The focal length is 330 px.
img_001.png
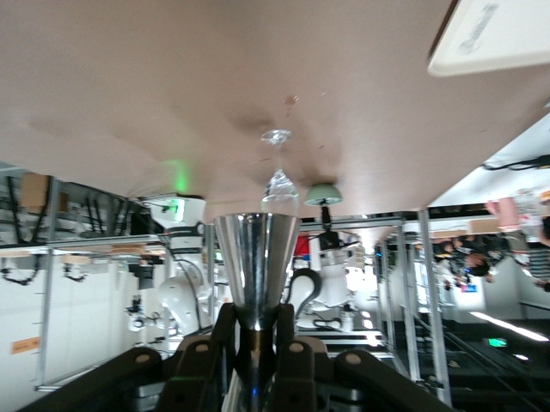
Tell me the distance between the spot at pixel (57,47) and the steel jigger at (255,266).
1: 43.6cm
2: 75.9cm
1
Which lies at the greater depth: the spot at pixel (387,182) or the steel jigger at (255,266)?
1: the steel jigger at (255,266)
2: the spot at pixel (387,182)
2
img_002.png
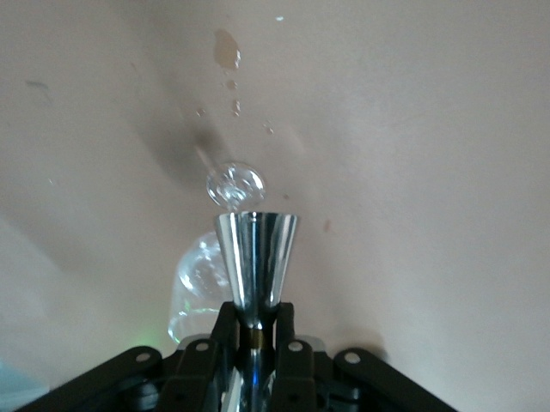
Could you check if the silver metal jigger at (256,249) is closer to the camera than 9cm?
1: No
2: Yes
1
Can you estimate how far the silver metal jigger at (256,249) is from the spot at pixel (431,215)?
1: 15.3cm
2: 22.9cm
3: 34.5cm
3
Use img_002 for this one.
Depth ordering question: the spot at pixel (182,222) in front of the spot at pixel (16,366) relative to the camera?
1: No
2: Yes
2
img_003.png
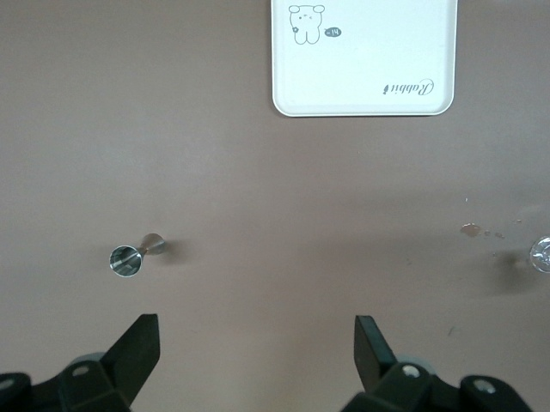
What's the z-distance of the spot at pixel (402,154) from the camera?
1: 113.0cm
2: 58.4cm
2
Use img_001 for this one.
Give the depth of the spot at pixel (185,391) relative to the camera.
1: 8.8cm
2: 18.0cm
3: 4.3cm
1
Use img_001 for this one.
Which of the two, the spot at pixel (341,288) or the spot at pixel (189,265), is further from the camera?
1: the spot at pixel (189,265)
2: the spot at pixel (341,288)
1
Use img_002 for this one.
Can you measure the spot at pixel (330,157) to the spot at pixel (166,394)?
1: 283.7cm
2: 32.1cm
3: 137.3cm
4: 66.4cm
2
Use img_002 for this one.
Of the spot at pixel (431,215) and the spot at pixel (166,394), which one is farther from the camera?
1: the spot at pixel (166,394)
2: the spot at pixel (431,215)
2
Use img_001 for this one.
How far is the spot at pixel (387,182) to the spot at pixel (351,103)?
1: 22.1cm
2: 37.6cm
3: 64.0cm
3
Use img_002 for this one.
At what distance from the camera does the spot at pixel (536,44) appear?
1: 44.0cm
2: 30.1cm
2
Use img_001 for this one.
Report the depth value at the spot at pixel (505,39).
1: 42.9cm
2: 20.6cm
1
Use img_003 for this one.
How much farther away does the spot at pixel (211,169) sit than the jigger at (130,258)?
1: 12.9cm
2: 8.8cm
2
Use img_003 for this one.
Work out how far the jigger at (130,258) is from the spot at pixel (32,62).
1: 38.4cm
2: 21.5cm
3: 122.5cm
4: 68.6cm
1
